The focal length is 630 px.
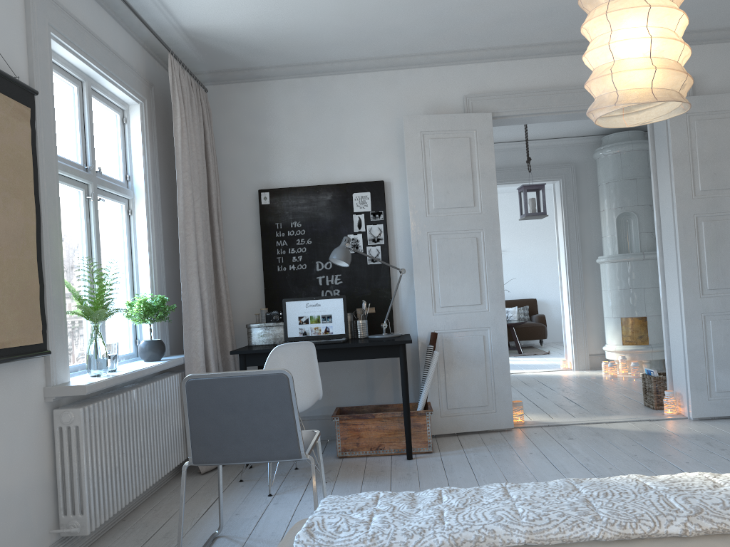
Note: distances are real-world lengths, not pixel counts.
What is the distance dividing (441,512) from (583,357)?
6819mm

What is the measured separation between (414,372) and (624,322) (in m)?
3.49

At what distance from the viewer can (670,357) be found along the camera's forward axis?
491 cm

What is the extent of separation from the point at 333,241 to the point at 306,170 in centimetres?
59

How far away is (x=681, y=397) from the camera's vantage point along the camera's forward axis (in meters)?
4.72

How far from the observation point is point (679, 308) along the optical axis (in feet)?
15.3

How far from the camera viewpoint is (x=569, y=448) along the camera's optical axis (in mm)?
4020

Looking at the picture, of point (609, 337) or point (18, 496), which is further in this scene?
point (609, 337)

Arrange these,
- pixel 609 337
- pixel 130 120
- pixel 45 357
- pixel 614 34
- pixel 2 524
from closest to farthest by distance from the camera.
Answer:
pixel 614 34
pixel 2 524
pixel 45 357
pixel 130 120
pixel 609 337

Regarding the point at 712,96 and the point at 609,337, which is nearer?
the point at 712,96

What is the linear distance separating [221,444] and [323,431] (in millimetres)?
2370

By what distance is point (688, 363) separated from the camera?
4.56 m

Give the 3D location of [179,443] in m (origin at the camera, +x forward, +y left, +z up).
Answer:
(3.86, 1.13, -0.97)

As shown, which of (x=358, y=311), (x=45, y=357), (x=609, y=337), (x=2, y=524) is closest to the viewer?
(x=2, y=524)

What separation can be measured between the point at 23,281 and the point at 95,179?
108 centimetres

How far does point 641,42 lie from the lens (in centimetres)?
199

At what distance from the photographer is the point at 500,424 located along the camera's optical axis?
4.61m

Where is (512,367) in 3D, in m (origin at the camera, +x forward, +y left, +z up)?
(8.29, -1.94, -1.09)

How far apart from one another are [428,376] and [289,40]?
2.47 m

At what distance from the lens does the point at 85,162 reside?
3.40 m

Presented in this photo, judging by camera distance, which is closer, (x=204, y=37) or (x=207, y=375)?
(x=207, y=375)

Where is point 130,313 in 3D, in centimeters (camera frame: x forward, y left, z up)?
(375, 139, -17)

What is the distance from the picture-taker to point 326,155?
4.79 metres
